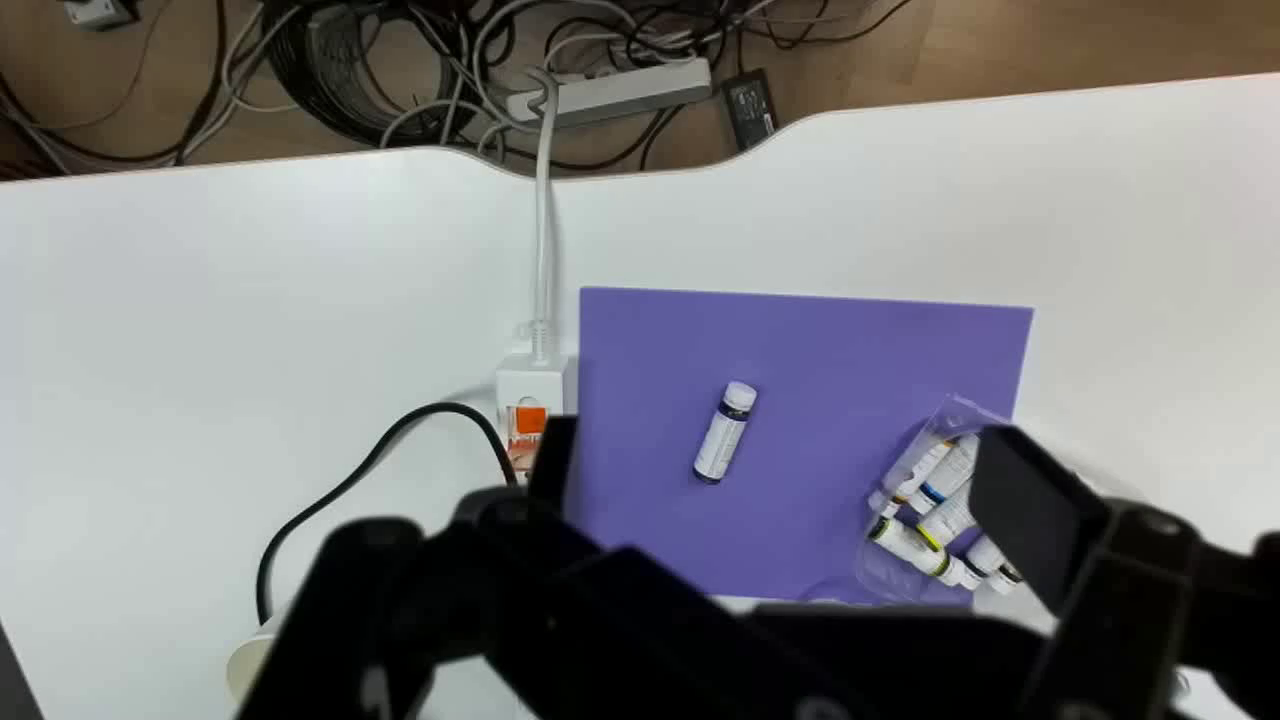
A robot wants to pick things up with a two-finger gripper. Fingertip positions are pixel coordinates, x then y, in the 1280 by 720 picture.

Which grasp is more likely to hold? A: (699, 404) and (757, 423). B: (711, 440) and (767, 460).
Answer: A

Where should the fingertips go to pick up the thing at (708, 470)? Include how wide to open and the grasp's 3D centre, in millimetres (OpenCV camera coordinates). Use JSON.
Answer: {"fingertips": [[695, 417], [749, 435]], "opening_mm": 44, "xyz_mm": [60, 47, 552]}

